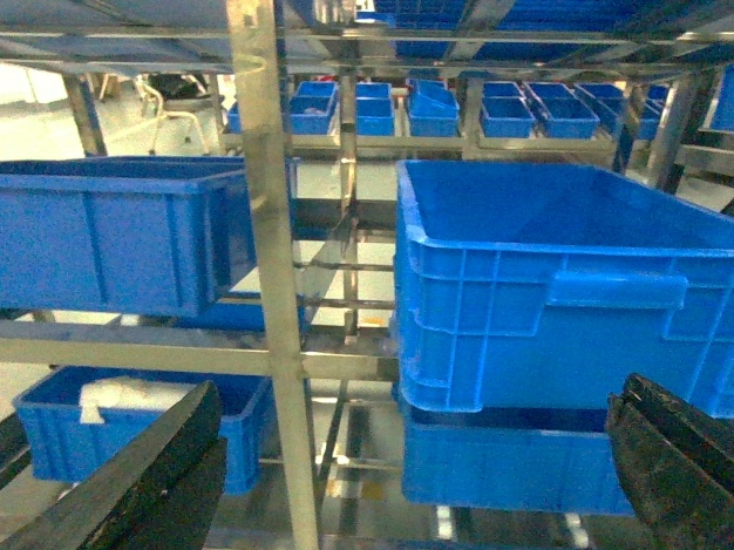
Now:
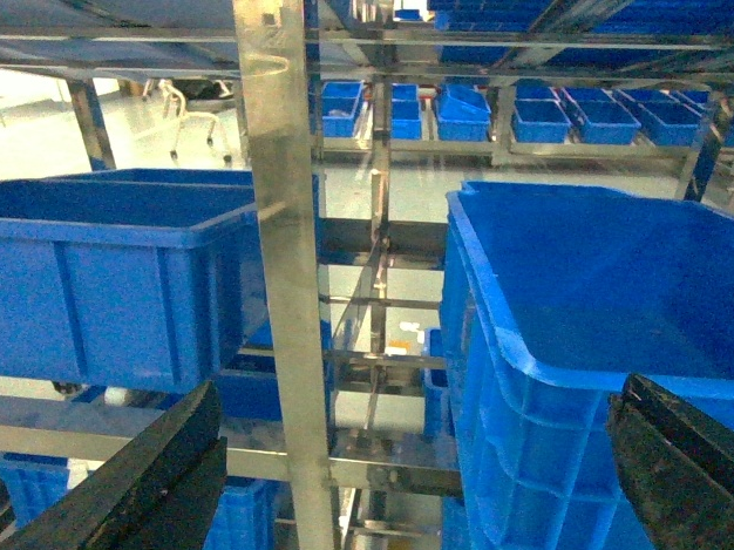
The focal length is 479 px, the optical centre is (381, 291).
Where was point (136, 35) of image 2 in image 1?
[137, 33]
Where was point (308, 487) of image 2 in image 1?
[286, 379]
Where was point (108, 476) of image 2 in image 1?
on the gripper
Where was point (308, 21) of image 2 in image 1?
[277, 22]
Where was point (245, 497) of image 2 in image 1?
[235, 424]
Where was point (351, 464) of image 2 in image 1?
[318, 358]
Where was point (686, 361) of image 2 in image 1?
hidden
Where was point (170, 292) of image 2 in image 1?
[175, 231]
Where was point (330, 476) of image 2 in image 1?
[302, 369]
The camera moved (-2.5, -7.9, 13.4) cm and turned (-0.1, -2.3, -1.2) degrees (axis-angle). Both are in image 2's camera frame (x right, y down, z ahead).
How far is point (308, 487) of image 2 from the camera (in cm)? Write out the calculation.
In image 1: (286, 379)
Lens distortion: small
With the camera's turn undone = (286, 379) rotated by (0.1, 2.3, 1.2) degrees = (304, 376)
Parallax in y = 376 - 487 = -111 px
Pixels from centre = 376 - 291 = 85 px
Depth = (focal length * move down - pixels from centre * move ahead) / parallax = (479 * (-7.9) - 85 * 13.4) / (-111) = (-3784.1 - 1139) / (-111) = -4923.1 / (-111) = 44.4 cm
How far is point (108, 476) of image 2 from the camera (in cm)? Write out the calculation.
In image 1: it moves with the camera, so can't triangulate
Depth ~ 7.1 cm
